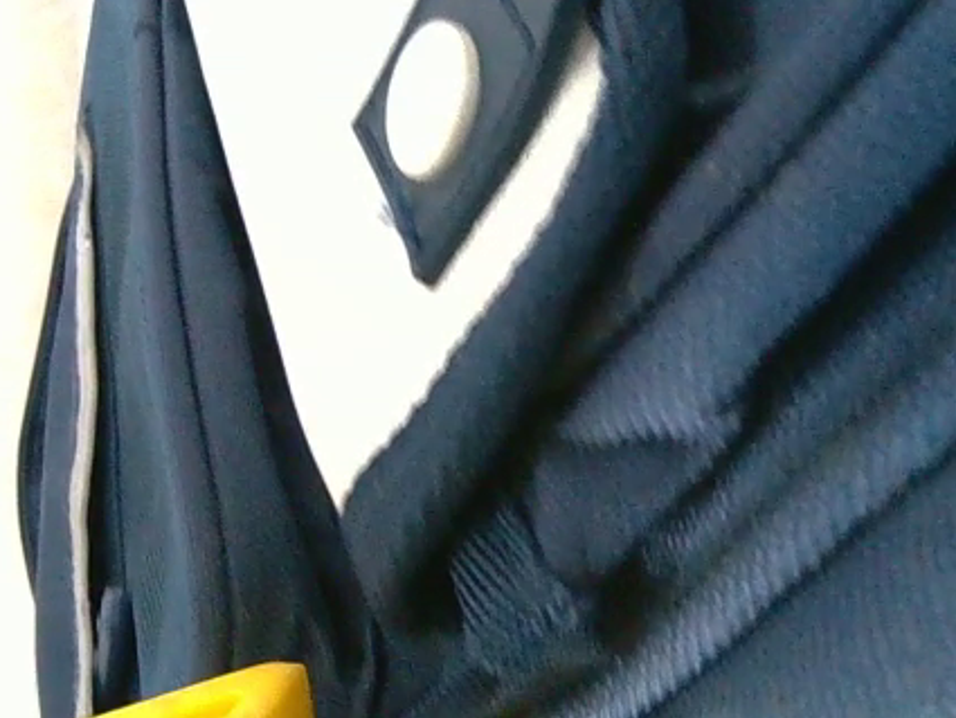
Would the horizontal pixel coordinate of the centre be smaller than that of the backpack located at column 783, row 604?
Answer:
yes
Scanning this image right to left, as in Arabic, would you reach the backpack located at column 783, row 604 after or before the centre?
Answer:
before
